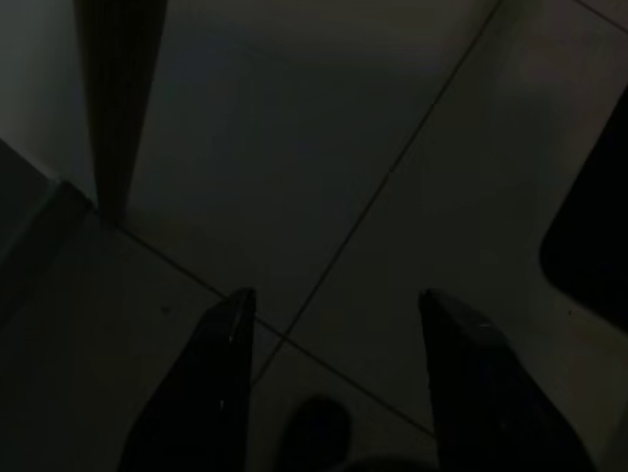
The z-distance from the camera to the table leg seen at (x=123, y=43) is 306 millimetres.
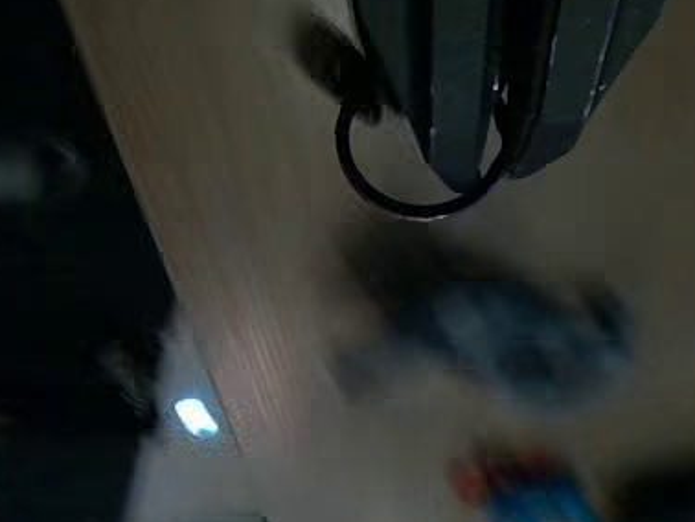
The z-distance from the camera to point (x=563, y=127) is 86 millimetres.
